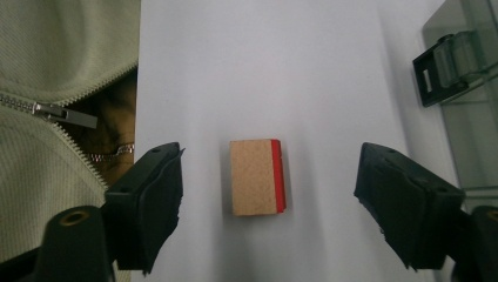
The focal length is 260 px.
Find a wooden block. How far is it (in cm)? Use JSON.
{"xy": [258, 192], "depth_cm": 12.2}
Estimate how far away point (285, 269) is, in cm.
12.6
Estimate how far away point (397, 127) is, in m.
0.138
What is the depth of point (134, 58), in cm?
18.4
